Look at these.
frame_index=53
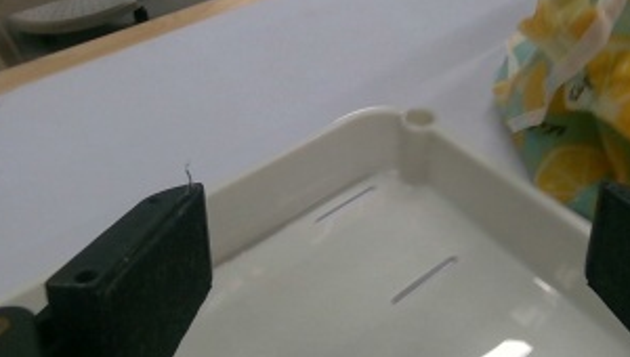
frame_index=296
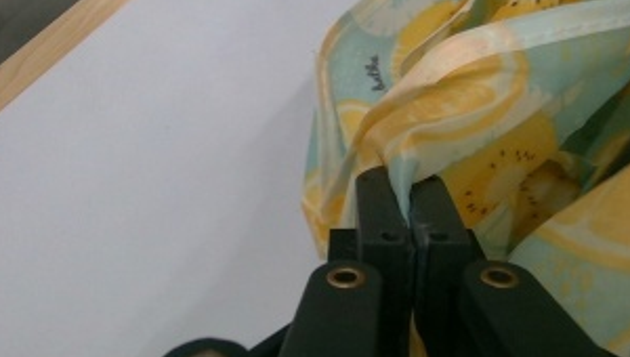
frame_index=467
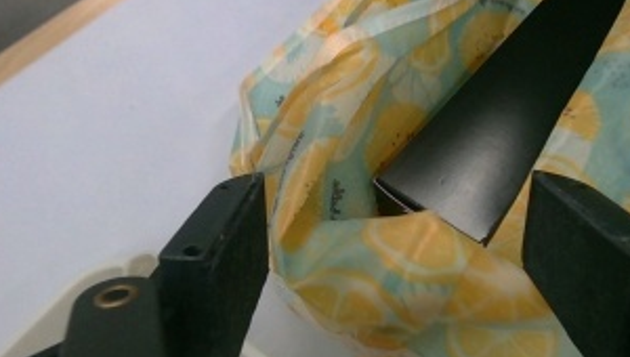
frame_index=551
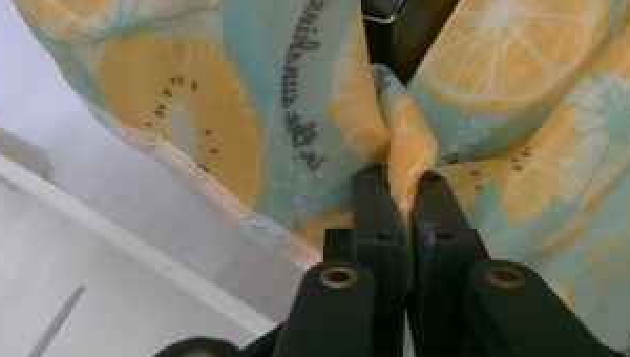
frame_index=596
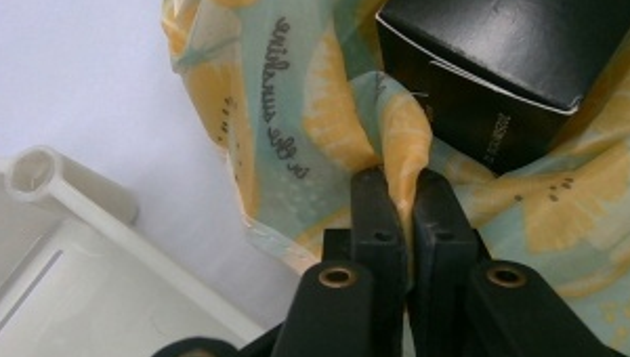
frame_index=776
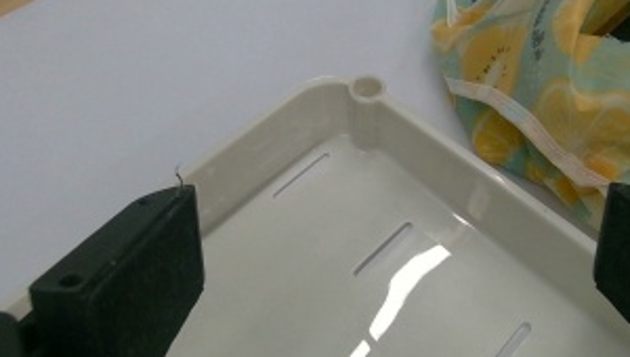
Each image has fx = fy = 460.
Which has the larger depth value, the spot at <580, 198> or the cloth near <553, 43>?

The spot at <580, 198>.

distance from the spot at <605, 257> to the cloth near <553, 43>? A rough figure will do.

97mm.

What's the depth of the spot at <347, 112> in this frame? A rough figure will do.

215mm.

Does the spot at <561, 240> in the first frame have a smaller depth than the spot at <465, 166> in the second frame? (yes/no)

No.

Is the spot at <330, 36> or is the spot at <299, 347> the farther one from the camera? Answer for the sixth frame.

The spot at <330, 36>.

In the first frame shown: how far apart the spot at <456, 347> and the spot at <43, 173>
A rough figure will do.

241mm.

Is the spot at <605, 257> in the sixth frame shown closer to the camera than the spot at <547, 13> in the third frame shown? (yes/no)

Yes.

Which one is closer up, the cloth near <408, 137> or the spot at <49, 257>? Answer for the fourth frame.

The cloth near <408, 137>.

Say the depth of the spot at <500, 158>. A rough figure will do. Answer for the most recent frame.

208mm.

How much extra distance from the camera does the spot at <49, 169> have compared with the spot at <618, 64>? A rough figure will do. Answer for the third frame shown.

115mm.

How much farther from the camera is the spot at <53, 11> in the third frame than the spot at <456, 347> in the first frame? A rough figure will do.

1403mm.

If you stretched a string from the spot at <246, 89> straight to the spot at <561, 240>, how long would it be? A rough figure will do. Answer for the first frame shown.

214mm.

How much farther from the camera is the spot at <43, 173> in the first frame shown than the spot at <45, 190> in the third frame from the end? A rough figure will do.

147mm.

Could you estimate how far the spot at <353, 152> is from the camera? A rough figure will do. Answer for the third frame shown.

179mm.

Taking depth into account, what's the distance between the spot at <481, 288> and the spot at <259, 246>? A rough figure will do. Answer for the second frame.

151mm.

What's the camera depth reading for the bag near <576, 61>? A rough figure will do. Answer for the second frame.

104mm.

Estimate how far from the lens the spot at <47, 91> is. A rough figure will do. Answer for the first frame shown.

335mm.

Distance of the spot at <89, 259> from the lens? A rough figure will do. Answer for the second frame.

228mm.

